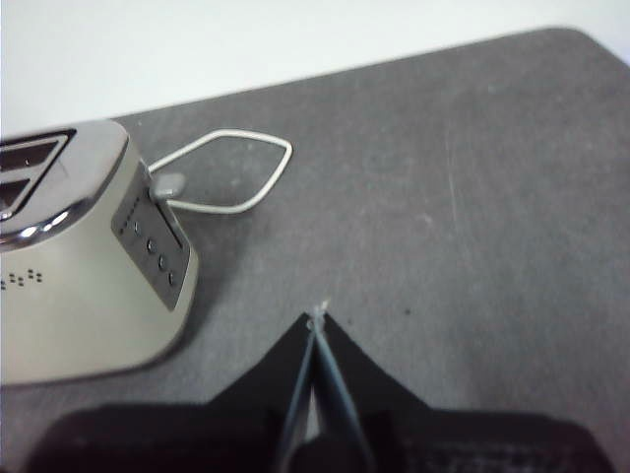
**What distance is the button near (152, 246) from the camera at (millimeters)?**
about 365 mm

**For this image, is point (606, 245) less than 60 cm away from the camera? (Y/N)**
Y

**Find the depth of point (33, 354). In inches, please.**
about 14.2 in

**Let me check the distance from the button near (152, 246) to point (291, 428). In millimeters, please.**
about 310 mm

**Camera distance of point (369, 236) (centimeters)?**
about 47.5 cm

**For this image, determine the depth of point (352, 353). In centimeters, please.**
about 10.2 cm

